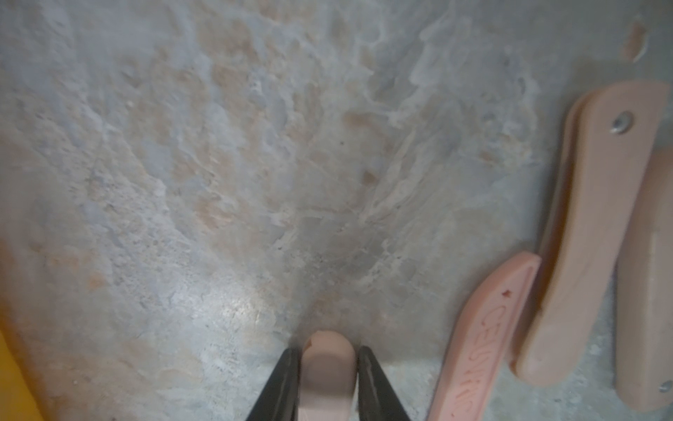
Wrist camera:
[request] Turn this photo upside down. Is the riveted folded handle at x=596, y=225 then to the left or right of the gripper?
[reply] Left
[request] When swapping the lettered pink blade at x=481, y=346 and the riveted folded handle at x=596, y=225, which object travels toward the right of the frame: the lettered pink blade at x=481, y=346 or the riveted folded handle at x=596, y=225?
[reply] The lettered pink blade
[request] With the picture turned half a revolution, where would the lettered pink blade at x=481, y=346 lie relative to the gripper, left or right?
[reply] Left
